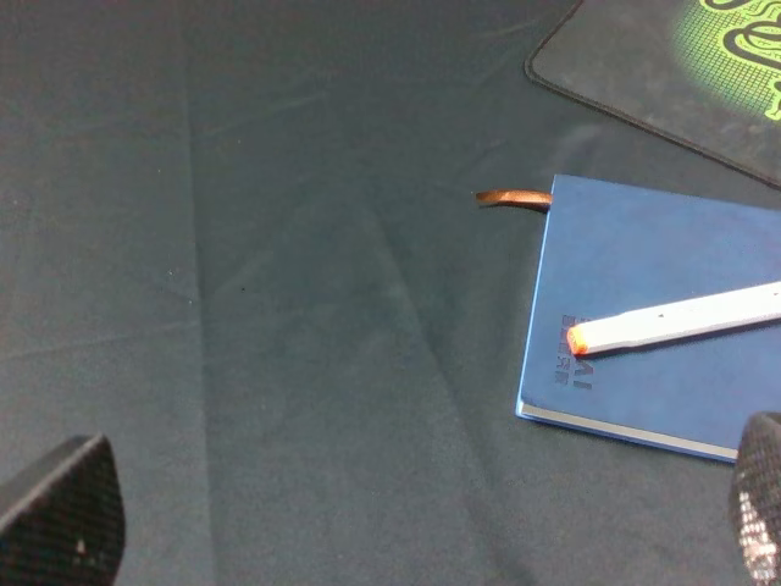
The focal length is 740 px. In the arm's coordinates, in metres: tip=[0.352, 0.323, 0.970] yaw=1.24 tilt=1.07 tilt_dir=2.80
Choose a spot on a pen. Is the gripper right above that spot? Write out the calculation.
Pen: pixel (677, 320)
Spot straight below the gripper: below the picture
Offset right in the picture: about 0.141 m
Offset up in the picture: about 0.167 m
Picture right, in the arm's axes = (cos(yaw), sin(yaw)) = (cos(1.24), sin(1.24)) = (0.325, 0.946)
Picture up, in the arm's axes = (-sin(yaw), cos(yaw)) = (-0.946, 0.325)
Move = offset right * picture right + offset up * picture up = 0.141 * (0.325, 0.946) + 0.167 * (-0.946, 0.325) = (-0.112, 0.188) m
Target = tip + move = (0.352, 0.323) + (-0.112, 0.188) = (0.240, 0.511) m
Distance to move = sqrt((-0.112)^2 + 0.188^2) = 0.219 m
Lined up (within 0.02 m)? 0.219 >= 0.02, so no
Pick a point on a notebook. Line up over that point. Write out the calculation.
Notebook: pixel (659, 244)
Spot straight below the gripper: below the picture
Offset right in the picture: about 0.147 m
Offset up in the picture: about 0.222 m
Picture right, in the arm's axes = (cos(yaw), sin(yaw)) = (cos(1.24), sin(1.24)) = (0.325, 0.946)
Picture up, in the arm's axes = (-sin(yaw), cos(yaw)) = (-0.946, 0.325)
Move = offset right * picture right + offset up * picture up = 0.147 * (0.325, 0.946) + 0.222 * (-0.946, 0.325) = (-0.162, 0.211) m
Target = tip + move = (0.352, 0.323) + (-0.162, 0.211) = (0.190, 0.534) m
Distance to move = sqrt((-0.162)^2 + 0.211^2) = 0.266 m
Lined up before the move (within 0.02 m)? 0.266 >= 0.02, so no
